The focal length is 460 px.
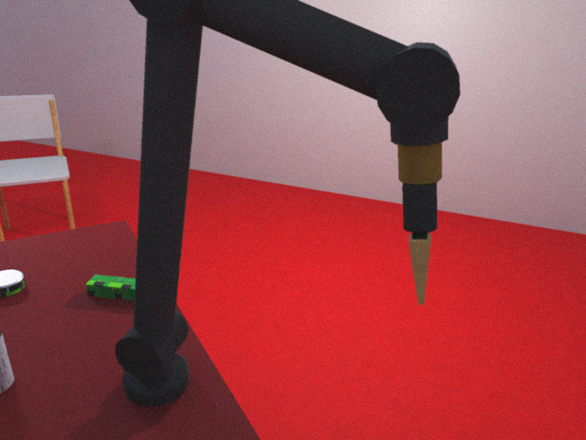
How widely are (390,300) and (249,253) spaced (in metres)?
0.925

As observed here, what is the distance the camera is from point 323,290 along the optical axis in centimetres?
258.0

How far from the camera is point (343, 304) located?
2.470 meters

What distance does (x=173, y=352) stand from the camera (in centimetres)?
88.5

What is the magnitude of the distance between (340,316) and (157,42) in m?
1.951

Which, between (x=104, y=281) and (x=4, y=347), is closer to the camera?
(x=4, y=347)

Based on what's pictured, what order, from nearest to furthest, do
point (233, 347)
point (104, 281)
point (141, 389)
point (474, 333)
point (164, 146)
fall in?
point (164, 146) → point (141, 389) → point (104, 281) → point (233, 347) → point (474, 333)

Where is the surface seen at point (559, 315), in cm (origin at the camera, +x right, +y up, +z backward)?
(141.9, -51.0, -247.6)

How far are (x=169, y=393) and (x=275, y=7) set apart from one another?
70.5 centimetres

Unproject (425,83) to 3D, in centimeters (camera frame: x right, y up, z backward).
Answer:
(15.4, 15.8, -54.0)

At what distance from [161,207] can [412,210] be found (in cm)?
38.1

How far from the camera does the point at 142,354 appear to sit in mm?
845

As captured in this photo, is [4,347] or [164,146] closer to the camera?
[164,146]

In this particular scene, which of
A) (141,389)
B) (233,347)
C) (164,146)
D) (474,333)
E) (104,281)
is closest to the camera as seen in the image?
(164,146)

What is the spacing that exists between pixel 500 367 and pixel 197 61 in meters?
2.002

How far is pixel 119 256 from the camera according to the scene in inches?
54.86

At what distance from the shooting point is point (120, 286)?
1187 mm

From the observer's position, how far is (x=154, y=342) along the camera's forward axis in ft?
2.751

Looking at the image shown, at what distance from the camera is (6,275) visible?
1209mm

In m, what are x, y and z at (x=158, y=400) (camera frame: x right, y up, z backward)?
(-0.256, -0.343, -0.883)

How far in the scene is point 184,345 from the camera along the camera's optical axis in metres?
1.051

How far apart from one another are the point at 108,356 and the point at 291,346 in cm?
124.3
